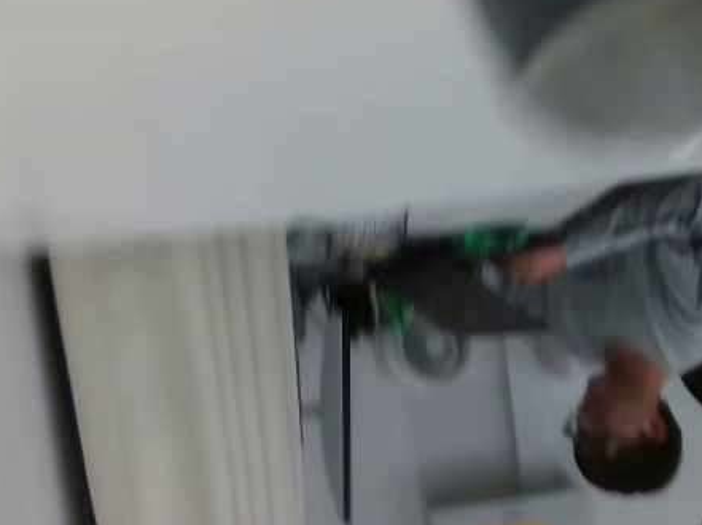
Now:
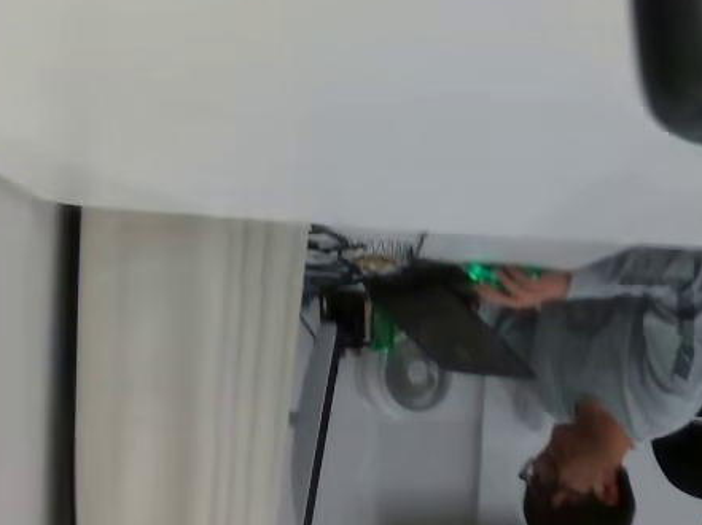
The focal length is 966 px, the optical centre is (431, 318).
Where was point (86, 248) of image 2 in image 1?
[63, 286]
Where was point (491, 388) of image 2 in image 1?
[511, 346]
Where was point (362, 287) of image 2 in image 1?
[360, 271]
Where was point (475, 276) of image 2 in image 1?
[468, 243]
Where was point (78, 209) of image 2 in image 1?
[50, 248]
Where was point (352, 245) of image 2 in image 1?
[339, 233]
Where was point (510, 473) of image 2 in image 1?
[546, 424]
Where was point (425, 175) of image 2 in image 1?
[371, 159]
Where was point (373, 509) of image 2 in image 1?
[415, 483]
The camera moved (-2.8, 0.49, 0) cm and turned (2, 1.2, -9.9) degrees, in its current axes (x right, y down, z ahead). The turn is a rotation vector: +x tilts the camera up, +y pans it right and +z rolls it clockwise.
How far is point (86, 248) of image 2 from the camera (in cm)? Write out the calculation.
Match in image 1: (63, 286)
Lens distortion: small
Corrected for the turn = (63, 286) rotated by (-2, -1.2, 9.9) degrees = (49, 255)
Parallax in x = 49 - 86 = -37 px
Pixels from centre = 49 - 431 = -382 px
Depth = (focal length * move right - pixels from centre * move ahead) / parallax = (966 * (-2.8) - (-382) * 0) / (-37) = (-2704.8 - 0) / (-37) = -2704.8 / (-37) = 73.1 cm
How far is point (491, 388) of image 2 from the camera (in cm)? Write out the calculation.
Match in image 1: (511, 346)
Lens distortion: small
Corrected for the turn = (511, 346) rotated by (-2, -1.2, 9.9) degrees = (482, 391)
Parallax in x = 482 - 491 = -9 px, too small to triangulate
Depth: about 305.5 cm
